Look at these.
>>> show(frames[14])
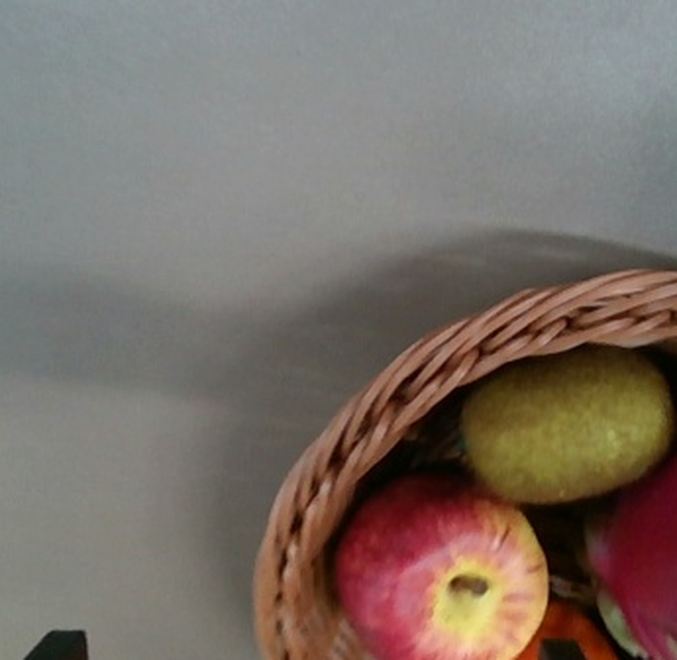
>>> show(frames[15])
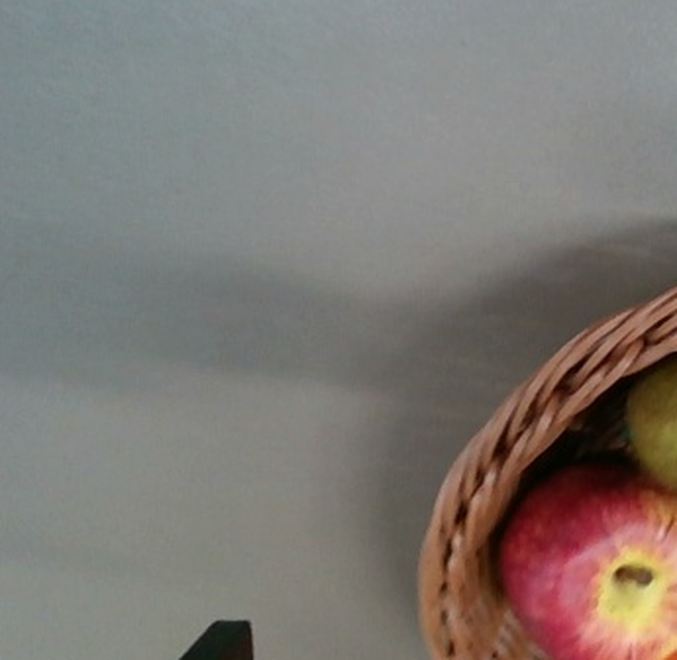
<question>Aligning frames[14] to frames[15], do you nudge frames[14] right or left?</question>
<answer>Right.</answer>
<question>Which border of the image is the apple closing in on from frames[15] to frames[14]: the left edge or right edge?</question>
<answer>Left edge.</answer>
